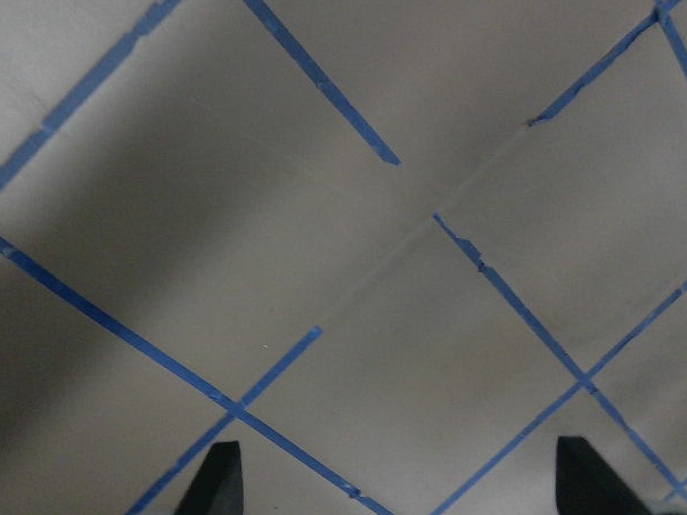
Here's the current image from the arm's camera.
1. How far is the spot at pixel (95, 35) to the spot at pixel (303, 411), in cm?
Approximately 33.3 centimeters.
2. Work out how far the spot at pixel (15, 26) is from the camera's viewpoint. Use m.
Approximately 0.329 meters.
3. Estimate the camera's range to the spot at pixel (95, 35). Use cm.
Approximately 34.0 centimeters.
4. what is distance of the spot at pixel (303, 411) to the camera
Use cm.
Approximately 47.3 centimeters.
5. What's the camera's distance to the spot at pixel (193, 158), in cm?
Approximately 37.9 centimeters.
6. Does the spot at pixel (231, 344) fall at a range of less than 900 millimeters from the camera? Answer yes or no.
Yes.
